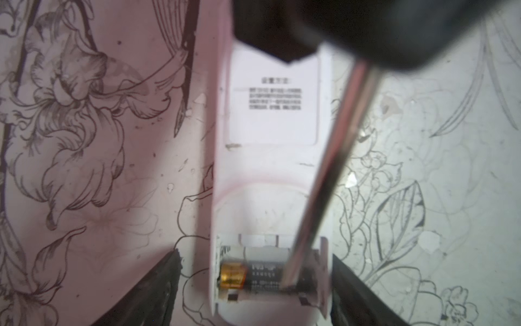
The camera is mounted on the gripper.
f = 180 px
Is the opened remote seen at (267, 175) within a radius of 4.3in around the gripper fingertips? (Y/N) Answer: Y.
